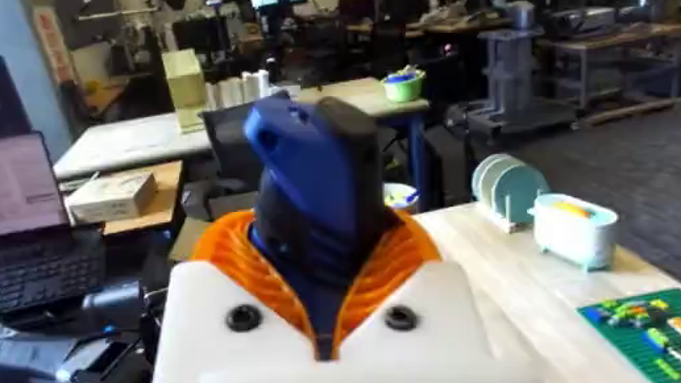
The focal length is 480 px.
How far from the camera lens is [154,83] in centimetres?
351.6

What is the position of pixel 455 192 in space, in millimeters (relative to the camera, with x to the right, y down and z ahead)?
(632, 6, 2711)

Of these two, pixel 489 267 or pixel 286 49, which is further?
pixel 286 49

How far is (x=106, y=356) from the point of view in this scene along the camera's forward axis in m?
0.437

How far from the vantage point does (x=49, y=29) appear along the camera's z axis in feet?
9.220

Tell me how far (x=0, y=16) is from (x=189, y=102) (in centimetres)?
136.5

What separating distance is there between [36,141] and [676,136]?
3422 mm

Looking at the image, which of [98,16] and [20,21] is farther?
[98,16]

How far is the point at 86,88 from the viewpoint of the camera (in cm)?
313.0

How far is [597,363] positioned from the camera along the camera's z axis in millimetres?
601

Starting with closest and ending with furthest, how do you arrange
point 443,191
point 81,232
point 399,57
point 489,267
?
point 489,267 < point 81,232 < point 443,191 < point 399,57

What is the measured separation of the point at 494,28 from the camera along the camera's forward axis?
147.12 inches

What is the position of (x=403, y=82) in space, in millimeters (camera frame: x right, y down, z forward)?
(286, -499, 2202)

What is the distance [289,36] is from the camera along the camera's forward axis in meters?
4.515

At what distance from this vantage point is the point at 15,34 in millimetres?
2548

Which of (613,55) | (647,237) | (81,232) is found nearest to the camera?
(81,232)

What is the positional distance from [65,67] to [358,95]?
187.8 centimetres

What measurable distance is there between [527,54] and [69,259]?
3.338m

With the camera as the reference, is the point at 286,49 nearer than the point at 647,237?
No

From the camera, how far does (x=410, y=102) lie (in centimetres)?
223.7

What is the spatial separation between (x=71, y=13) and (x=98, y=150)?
72.09 inches

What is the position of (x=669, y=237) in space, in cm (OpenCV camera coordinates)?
(136.5, 19.1, 207.9)

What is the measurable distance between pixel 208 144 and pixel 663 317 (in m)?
1.553
